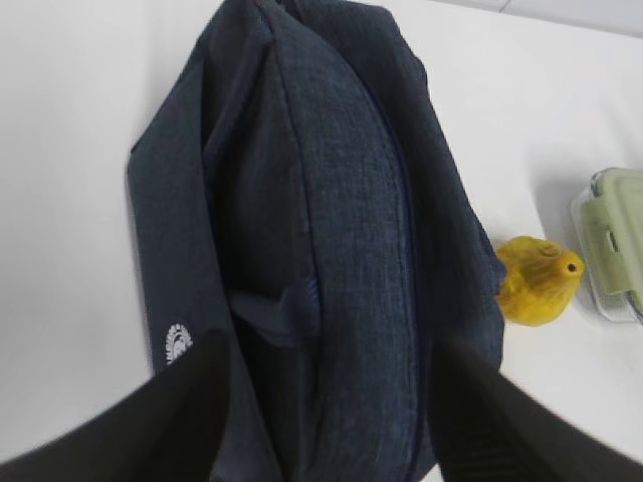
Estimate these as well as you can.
the bag seen at (308,228) offset from gripper (L/R) = Left 0.7 centimeters.
the bag seen at (308,228) depth = 15.5 centimeters.
fingers-to-bag seen at (308,228) vertical offset, tool frame = Up 1.9 centimeters.
